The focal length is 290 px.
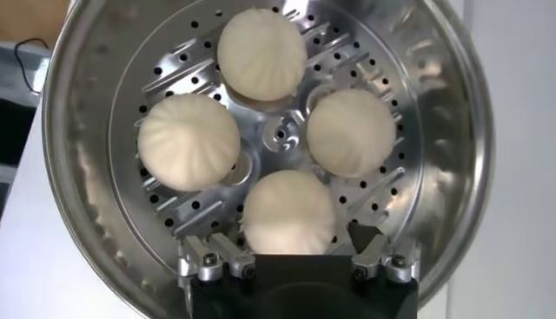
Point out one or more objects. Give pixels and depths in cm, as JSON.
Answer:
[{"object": "others", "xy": [188, 143], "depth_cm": 19.8}]

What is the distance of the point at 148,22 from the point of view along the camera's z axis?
23.5 cm

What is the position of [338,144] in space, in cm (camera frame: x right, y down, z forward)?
(4.7, -1.5, 23.9)

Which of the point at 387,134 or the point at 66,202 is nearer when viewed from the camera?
the point at 66,202

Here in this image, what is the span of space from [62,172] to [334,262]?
16.2cm

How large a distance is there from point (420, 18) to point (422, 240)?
180mm

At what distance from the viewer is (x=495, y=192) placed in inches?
17.64

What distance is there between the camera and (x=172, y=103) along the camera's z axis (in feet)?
0.678

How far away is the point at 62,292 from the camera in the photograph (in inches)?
13.27

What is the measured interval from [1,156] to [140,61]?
78.7 centimetres

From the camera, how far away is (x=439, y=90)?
239 millimetres

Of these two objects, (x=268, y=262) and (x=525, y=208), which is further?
(x=525, y=208)

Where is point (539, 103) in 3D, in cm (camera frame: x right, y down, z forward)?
(44.0, -10.1, 48.6)

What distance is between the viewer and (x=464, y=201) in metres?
0.209

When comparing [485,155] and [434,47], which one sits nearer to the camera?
[485,155]

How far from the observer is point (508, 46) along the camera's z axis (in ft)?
1.598

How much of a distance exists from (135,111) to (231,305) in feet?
0.601

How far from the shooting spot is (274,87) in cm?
23.7
